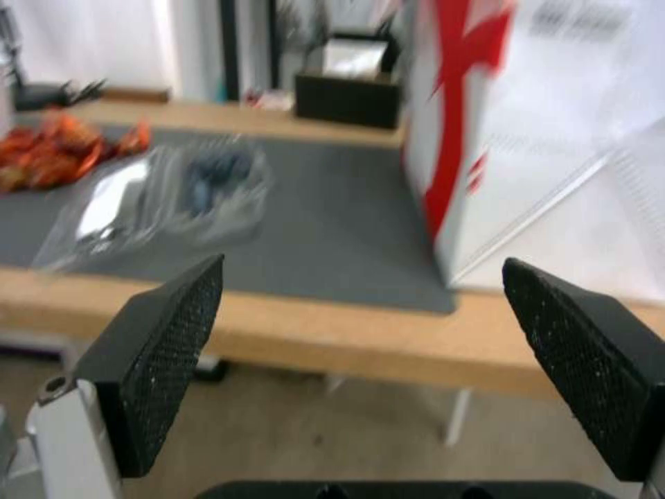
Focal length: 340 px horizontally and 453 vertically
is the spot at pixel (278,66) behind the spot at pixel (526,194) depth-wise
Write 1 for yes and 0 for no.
1
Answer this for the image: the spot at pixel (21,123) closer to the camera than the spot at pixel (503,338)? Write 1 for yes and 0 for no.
0
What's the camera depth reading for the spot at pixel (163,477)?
972 mm
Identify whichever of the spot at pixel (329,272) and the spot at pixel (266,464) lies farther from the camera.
The spot at pixel (266,464)
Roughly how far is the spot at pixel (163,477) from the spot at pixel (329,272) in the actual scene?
956 mm
